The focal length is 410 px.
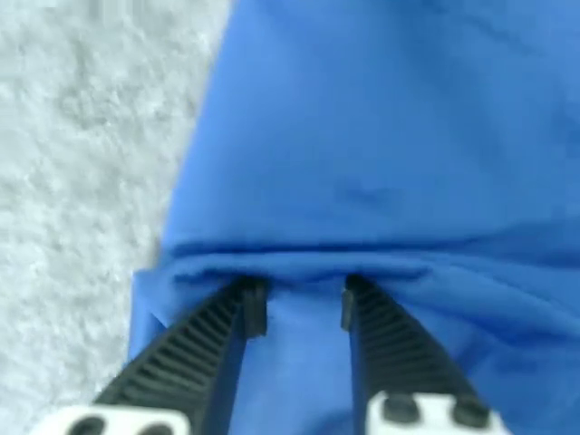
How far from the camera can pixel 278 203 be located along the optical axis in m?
0.119

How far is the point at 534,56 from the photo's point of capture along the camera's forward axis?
0.371ft

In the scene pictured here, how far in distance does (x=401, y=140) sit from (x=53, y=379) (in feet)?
0.451

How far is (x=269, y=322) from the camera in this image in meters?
0.128

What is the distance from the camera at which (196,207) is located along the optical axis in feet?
0.395

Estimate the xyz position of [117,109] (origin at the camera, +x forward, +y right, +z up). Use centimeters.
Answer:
(11.5, -4.8, 3.1)

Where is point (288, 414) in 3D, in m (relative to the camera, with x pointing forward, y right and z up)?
(0.137, 0.000, -0.065)

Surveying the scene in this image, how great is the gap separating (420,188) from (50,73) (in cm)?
10.8

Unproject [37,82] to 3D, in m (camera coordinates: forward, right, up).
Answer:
(0.113, -0.069, 0.037)

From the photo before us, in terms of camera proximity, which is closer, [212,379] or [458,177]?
[212,379]

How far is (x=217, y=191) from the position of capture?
0.119 metres

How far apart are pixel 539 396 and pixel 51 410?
0.164 m

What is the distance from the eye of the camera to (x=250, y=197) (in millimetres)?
118

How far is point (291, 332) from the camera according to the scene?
0.129m

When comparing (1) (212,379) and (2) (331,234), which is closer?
(1) (212,379)

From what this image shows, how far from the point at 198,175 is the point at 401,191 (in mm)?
59

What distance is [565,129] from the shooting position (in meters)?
0.116

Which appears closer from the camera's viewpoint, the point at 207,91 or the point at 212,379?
the point at 212,379

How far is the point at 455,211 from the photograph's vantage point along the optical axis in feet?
0.388

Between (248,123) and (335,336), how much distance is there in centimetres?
7.1

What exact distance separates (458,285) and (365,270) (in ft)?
0.091
